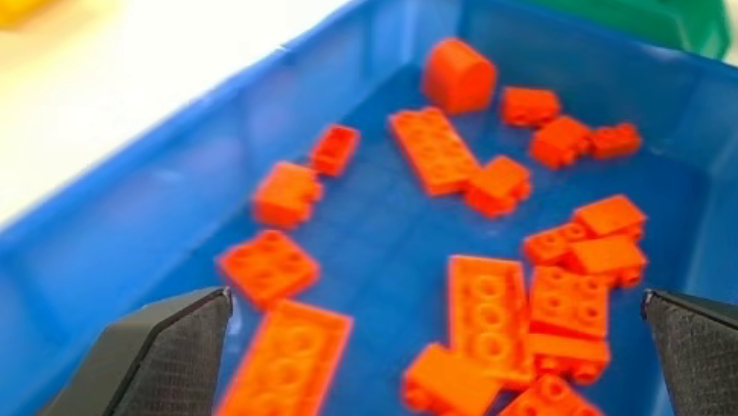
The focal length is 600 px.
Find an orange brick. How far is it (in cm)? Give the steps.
Pixel: (267, 413)
Opposite edges: (241, 363), (323, 396)
Span in the image = √((323 - 241)² + (396 - 363)²) = 88 px
True span ≈ 3.2 cm
Depth = focal length × true span / span in the image = 600 × 3.2 / 88 = 21.8 cm
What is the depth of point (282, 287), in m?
0.245
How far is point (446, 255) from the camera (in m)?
0.277
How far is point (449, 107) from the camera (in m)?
0.351
